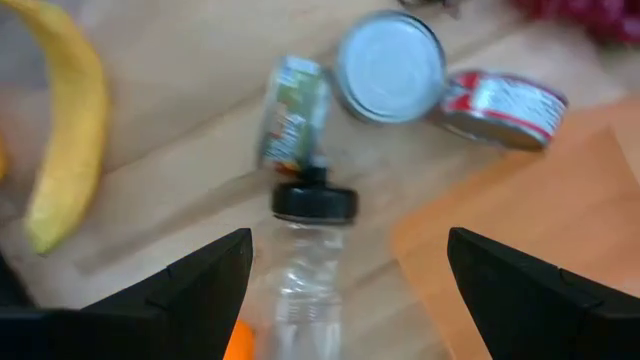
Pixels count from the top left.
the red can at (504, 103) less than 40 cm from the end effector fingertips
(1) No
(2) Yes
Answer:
2
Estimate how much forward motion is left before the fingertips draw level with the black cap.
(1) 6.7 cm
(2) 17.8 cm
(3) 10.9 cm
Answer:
3
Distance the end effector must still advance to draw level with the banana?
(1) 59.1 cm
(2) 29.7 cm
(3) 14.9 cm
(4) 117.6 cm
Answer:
3
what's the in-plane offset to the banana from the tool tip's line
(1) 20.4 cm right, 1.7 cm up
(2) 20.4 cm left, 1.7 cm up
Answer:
2
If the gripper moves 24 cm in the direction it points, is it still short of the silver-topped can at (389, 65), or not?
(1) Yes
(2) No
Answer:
2
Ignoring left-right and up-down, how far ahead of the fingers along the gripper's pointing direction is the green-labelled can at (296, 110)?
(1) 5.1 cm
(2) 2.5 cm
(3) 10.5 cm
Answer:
3
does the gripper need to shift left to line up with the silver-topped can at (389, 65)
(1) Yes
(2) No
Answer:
2
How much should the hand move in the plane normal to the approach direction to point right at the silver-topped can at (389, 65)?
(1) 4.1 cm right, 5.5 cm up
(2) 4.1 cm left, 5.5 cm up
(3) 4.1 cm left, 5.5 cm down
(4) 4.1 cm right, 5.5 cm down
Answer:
1
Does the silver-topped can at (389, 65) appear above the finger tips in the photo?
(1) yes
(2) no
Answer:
1
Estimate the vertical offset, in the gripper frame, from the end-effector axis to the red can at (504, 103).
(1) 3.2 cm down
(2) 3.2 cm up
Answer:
2
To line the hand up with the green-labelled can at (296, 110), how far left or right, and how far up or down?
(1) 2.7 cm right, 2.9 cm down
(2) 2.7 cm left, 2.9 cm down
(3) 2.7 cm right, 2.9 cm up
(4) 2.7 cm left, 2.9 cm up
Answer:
4
